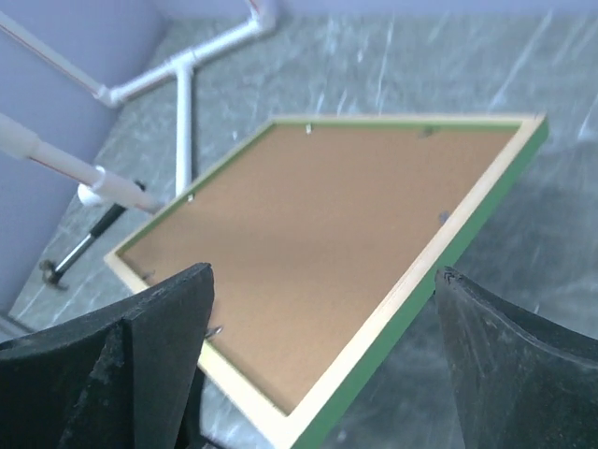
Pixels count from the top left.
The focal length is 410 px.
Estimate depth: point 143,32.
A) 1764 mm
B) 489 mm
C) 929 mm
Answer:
C
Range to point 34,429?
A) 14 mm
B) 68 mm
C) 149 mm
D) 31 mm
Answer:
B
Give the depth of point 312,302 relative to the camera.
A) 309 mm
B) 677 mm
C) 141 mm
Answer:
A
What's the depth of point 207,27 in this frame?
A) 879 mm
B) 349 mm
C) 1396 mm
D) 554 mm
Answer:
A
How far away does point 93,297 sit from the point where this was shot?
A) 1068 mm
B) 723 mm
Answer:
B
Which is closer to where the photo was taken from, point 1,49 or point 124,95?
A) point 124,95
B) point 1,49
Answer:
B
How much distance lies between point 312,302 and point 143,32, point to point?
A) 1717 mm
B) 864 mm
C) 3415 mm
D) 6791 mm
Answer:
B
